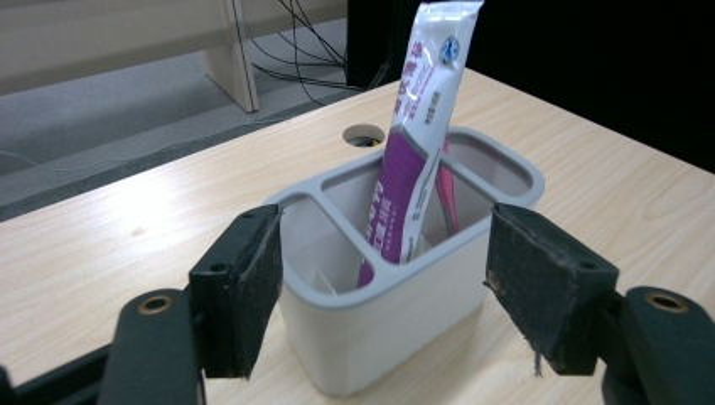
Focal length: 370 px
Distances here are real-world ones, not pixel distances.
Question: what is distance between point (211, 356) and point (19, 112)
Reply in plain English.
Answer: approx 2.27 m

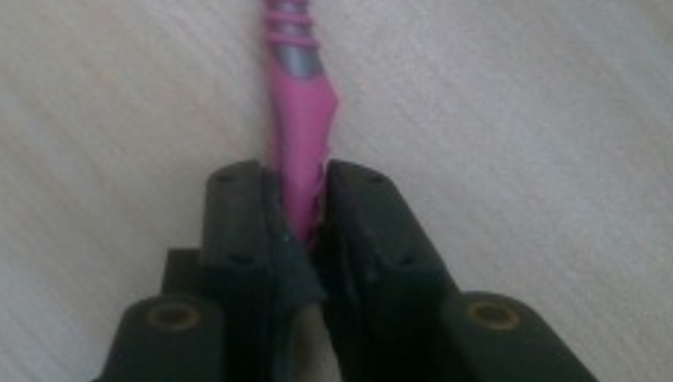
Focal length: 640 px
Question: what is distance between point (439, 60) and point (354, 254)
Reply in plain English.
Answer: approx 0.05 m

